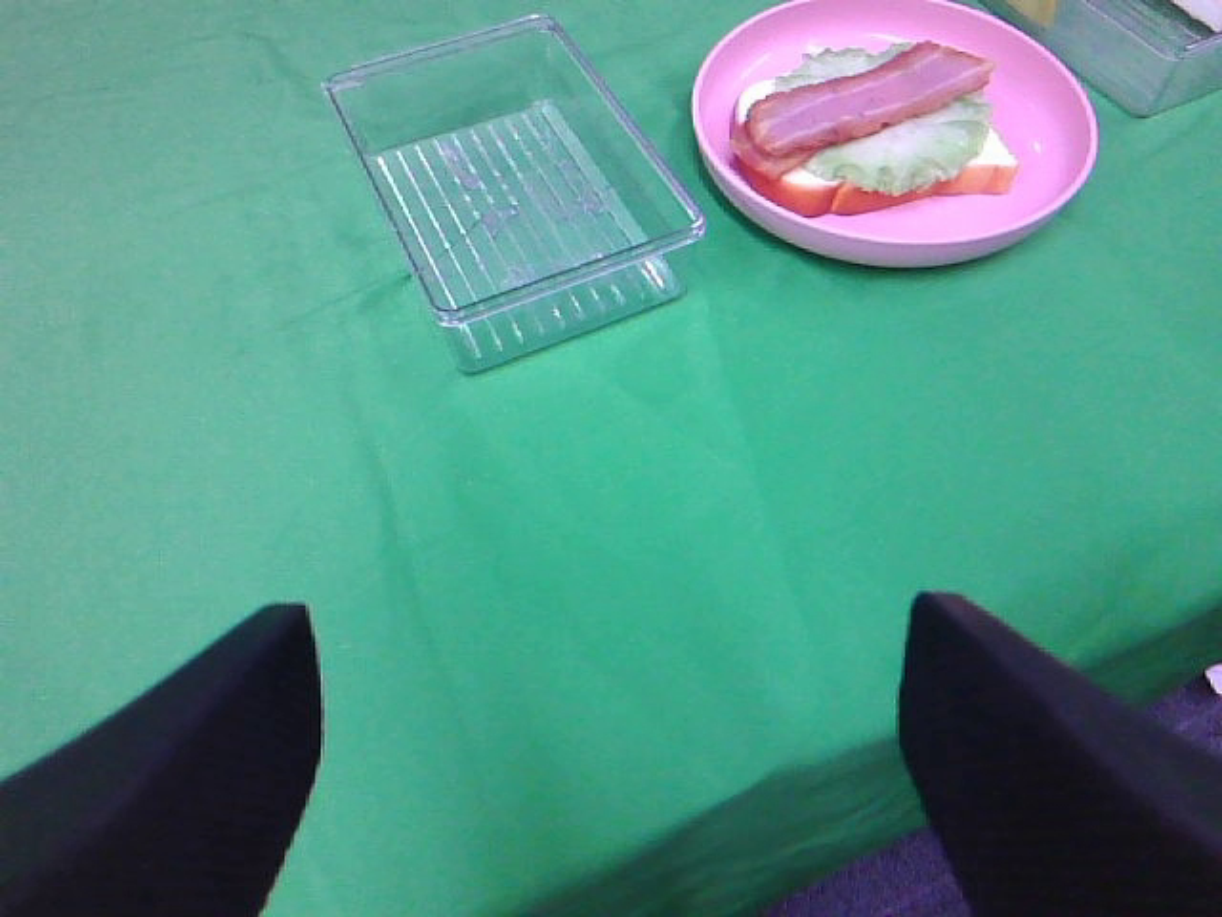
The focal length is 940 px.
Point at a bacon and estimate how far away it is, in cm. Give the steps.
Position in the image: (799, 123)
Edge pixels: (736, 151), (968, 53)
Size in pixels = √((968 - 736)² + (151 - 53)²) = 252 px
Real size ≈ 14.0 cm
Depth = focal length · real size / size in pixels = 940 · 14.0 / 252 = 52.2 cm
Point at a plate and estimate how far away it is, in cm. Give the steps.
Position in the image: (1041, 106)
Edge pixels: (695, 133), (1096, 133)
Size in pixels = 1096 - 695 = 401 px
Real size ≈ 20.7 cm
Depth = focal length · real size / size in pixels = 940 · 20.7 / 401 = 48.5 cm
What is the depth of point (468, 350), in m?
0.447
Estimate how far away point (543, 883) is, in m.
0.323
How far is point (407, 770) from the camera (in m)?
0.343
